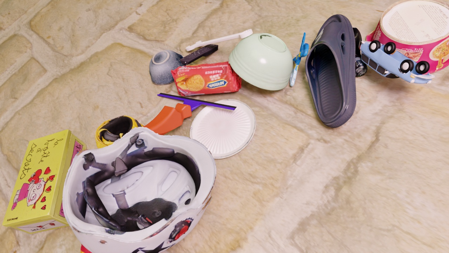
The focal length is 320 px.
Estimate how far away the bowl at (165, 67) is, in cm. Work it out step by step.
Edge pixels: (165, 50), (165, 84)
True size across the view: about 9.4 cm
Apparent size = 84 - 50 = 34 px
Depth = focal length * true size / apparent size = 320 * 9.4 / 34 = 88.5 cm
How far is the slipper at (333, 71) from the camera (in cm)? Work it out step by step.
Edge pixels: (332, 16), (332, 127)
True size across the view: about 23.4 cm
Apparent size = 127 - 16 = 111 px
Depth = focal length * true size / apparent size = 320 * 23.4 / 111 = 67.5 cm
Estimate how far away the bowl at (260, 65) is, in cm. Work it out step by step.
Edge pixels: (228, 61), (292, 61)
True size across the view: about 14.3 cm
Apparent size = 292 - 228 = 64 px
Depth = focal length * true size / apparent size = 320 * 14.3 / 64 = 71.5 cm
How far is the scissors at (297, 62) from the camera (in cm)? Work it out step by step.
Edge pixels: (304, 32), (291, 86)
True size across the view: about 12.6 cm
Apparent size = sqrt((304 - 291)^2 + (86 - 32)^2) = 56 px
Depth = focal length * true size / apparent size = 320 * 12.6 / 56 = 72.0 cm
